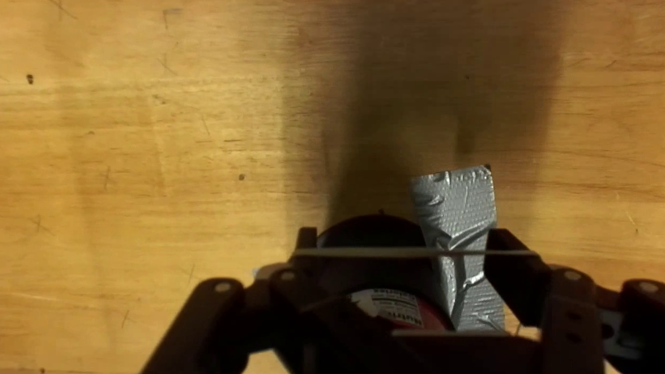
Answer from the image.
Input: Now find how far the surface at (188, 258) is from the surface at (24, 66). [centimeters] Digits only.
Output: 15.8
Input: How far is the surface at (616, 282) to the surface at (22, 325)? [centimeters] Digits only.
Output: 44.0
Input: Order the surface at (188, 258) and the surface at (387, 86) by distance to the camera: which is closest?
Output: surface at (387, 86)
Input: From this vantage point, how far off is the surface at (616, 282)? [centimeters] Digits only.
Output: 25.9
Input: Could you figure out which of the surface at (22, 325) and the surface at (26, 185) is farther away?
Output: surface at (22, 325)
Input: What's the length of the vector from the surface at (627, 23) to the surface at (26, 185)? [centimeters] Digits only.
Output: 38.5
